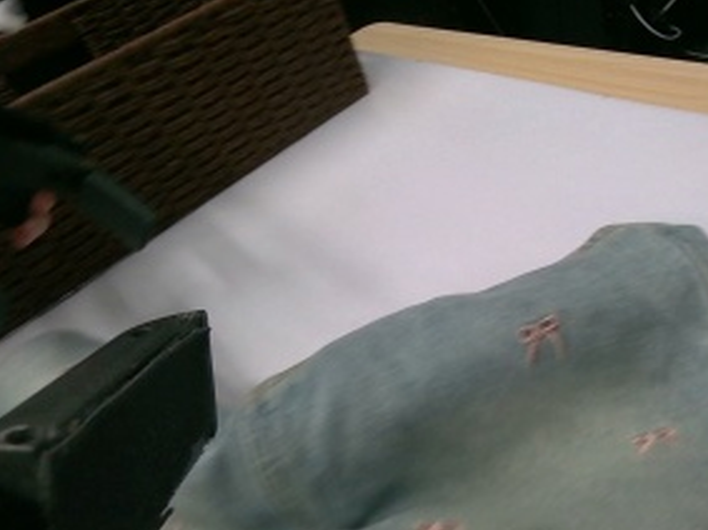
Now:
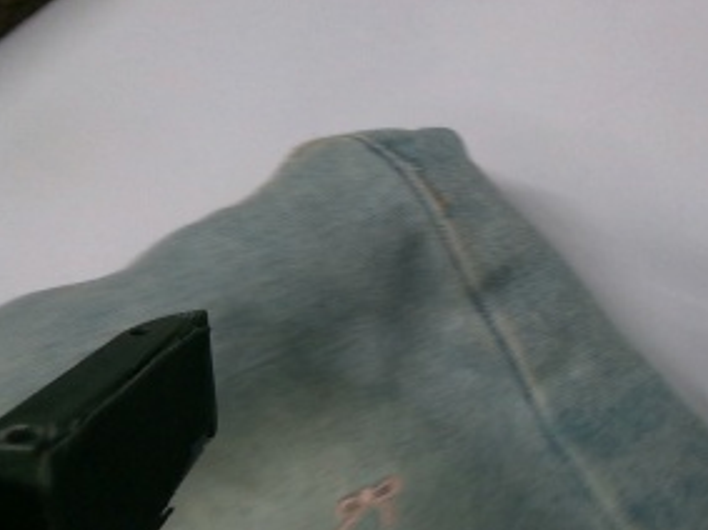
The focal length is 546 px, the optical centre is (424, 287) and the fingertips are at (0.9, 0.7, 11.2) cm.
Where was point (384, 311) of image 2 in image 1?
[671, 326]
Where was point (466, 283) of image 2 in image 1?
out of view
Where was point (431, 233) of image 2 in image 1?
[701, 284]
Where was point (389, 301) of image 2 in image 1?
[675, 320]
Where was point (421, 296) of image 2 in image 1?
[690, 321]
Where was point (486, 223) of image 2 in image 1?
out of view
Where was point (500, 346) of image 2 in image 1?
out of view
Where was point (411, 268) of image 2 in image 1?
[688, 303]
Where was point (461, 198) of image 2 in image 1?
out of view
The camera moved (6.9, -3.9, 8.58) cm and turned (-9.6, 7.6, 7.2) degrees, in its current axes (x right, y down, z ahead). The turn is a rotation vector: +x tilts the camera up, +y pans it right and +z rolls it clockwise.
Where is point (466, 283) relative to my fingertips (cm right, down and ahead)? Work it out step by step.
Match in image 1: out of view, so can't triangulate
Estimated depth ≈ 13.1 cm
Right of the camera = (x - centre x) * depth / focal length = (466 - 424) * 13.1 / 546 = 1.0 cm
Down from the camera = (y - centre y) * depth / focal length = (283 - 287) * 13.1 / 546 = -0.1 cm
From the fingertips = (right, down, depth) - fingertips = (1.0, -0.1, 13.1) - (0.9, 0.7, 11.2) = (0.1, -0.8, 1.9) cm
Is that point where the fingertips would close? no
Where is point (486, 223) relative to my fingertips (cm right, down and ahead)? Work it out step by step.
Match in image 1: out of view, so can't triangulate
Estimated depth ≈ 14.3 cm
Right of the camera = (x - centre x) * depth / focal length = (486 - 424) * 14.3 / 546 = 1.6 cm
Down from the camera = (y - centre y) * depth / focal length = (223 - 287) * 14.3 / 546 = -1.7 cm
From the fingertips = (right, down, depth) - fingertips = (1.6, -1.7, 14.3) - (0.9, 0.7, 11.2) = (0.7, -2.4, 3.1) cm
Is that point where the fingertips would close? no
